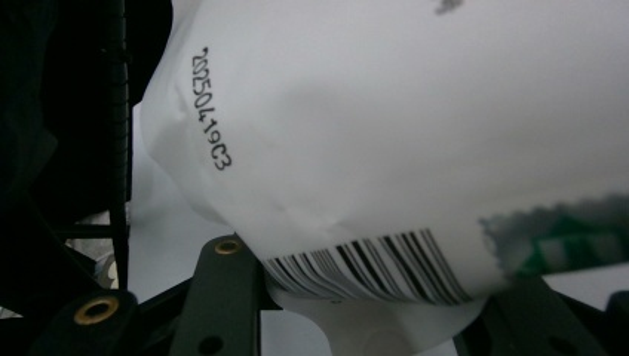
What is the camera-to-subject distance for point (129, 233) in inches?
8.93

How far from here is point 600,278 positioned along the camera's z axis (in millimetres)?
96

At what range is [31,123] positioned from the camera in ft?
0.670

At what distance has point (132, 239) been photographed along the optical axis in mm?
221

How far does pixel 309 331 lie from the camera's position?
0.137 metres

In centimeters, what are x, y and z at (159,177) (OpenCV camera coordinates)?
(-12.4, 0.0, 25.7)

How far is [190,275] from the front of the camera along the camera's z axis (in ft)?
0.597

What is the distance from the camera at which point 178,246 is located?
199mm

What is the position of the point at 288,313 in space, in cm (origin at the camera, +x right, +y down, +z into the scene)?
(-1.2, 6.2, 14.6)

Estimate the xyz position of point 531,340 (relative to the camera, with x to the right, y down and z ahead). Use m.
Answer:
(0.037, 0.027, 0.054)

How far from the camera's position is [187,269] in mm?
185

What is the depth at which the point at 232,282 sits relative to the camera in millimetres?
71

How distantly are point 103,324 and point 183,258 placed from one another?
0.139 meters
